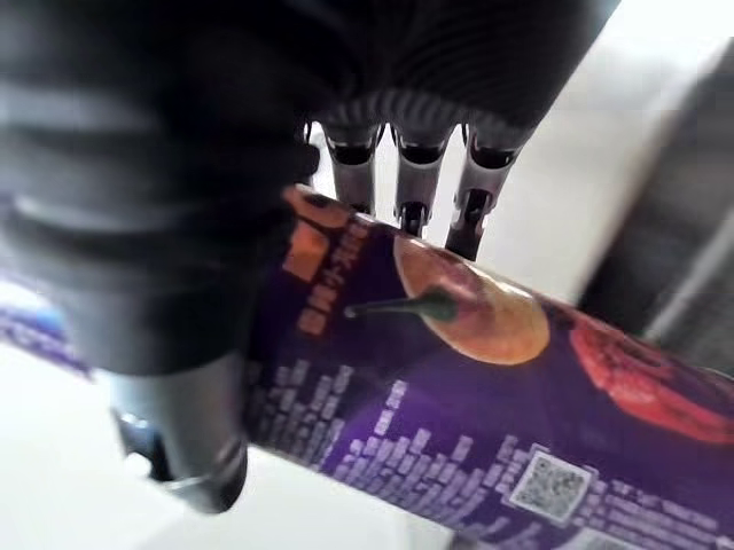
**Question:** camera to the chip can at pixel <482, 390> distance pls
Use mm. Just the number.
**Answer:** 84

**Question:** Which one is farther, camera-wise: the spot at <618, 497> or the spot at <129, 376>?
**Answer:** spot at <618, 497>

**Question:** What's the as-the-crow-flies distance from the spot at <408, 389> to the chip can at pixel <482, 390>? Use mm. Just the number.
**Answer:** 18

